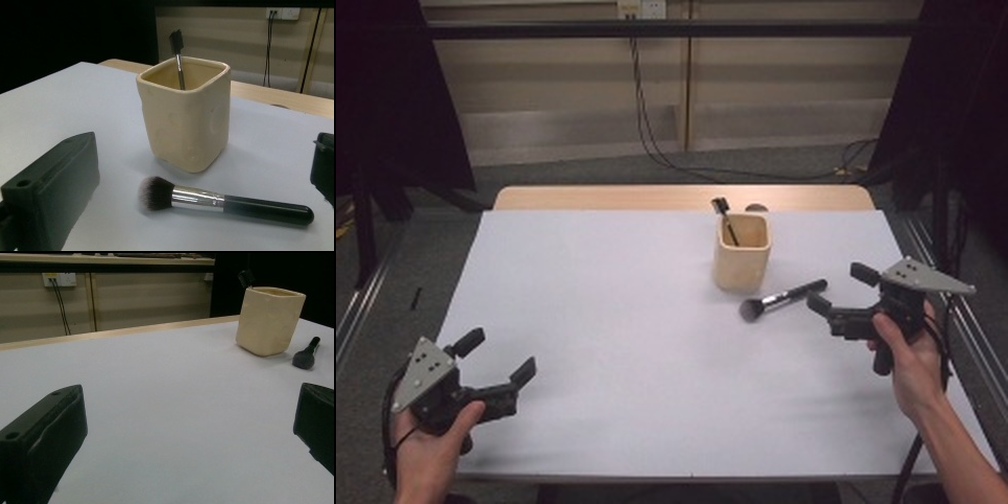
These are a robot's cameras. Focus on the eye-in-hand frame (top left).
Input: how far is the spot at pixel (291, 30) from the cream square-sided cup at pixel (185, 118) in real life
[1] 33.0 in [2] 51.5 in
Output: 2
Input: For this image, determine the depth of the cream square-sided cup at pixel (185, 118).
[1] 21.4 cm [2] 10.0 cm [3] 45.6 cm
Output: 1
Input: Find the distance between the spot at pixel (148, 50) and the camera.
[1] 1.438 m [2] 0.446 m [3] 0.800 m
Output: 1
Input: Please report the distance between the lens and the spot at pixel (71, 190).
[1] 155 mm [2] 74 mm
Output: 2
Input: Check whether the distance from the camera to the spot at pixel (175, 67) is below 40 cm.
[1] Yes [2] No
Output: 1
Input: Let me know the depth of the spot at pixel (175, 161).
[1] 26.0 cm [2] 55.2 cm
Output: 1
